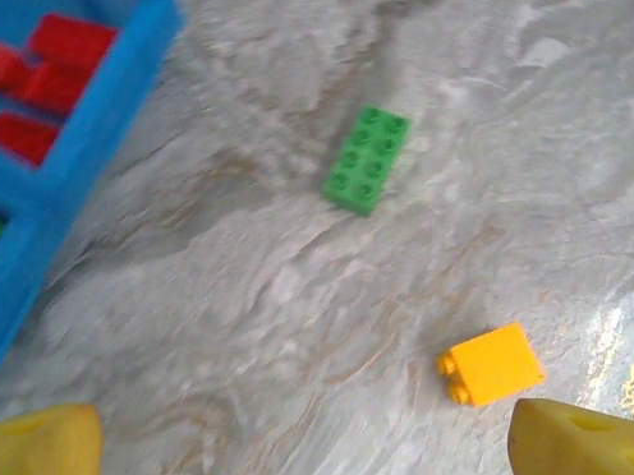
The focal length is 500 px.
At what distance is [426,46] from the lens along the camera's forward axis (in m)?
0.35

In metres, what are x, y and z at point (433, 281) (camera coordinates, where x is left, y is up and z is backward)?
(-0.069, -0.026, -0.301)

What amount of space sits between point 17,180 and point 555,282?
0.30m

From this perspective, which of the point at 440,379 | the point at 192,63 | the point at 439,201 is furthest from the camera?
the point at 192,63

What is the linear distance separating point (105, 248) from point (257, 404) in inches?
5.38

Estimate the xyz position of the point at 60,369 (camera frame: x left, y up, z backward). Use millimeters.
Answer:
(153, -79, -291)

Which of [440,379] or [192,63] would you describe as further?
[192,63]

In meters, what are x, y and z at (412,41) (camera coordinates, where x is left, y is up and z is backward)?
(-0.066, 0.136, -0.350)

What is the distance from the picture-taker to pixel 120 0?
0.32 metres

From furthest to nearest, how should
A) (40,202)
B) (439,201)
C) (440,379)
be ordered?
1. (439,201)
2. (440,379)
3. (40,202)

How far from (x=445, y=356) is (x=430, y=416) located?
39 mm

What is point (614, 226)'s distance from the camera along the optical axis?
0.31m

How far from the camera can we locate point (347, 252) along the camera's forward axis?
0.31 metres

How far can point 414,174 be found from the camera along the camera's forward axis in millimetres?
322

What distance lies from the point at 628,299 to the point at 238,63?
0.29 m

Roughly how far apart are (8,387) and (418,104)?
31.2cm

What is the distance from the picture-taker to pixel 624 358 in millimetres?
286

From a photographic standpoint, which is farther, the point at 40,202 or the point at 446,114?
the point at 446,114

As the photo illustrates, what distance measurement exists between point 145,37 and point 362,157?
14.9 centimetres

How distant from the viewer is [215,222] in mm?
315

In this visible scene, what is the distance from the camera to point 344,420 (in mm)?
280

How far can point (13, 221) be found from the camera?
0.837 ft

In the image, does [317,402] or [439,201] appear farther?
[439,201]
